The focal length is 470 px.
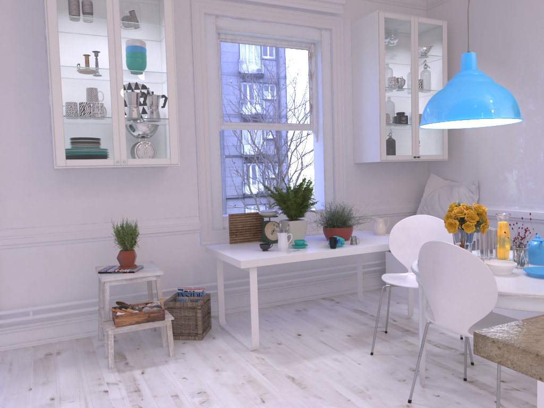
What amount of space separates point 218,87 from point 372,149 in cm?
148

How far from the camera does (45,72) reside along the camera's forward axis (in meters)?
3.34

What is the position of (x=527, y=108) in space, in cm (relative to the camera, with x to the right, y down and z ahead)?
(211, -79, 389)

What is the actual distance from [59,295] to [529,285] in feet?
9.95

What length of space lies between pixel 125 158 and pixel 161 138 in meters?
0.29

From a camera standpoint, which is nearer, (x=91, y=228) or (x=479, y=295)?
(x=479, y=295)

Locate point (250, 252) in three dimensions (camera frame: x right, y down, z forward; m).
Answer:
(-0.15, 0.33, 3.27)

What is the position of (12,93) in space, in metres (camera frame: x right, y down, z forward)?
(-1.79, -0.76, 3.25)

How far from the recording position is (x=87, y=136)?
3105 millimetres

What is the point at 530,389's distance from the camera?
2.44 m

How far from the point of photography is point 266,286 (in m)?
4.17

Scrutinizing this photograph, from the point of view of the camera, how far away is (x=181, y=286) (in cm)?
384

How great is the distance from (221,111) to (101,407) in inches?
99.2

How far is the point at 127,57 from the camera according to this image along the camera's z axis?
3193 mm

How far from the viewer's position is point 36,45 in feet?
10.8

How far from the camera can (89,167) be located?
3.14 meters

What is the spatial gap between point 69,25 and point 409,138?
2.91 meters

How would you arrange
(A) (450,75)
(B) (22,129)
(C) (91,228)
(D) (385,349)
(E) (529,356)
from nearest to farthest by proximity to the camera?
(E) (529,356) < (D) (385,349) < (B) (22,129) < (C) (91,228) < (A) (450,75)

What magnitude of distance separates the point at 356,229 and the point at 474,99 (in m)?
2.23

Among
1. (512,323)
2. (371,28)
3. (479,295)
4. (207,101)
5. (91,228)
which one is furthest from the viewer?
(371,28)

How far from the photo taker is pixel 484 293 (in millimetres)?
1932

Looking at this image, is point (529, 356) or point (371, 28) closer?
point (529, 356)

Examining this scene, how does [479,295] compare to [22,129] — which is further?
[22,129]
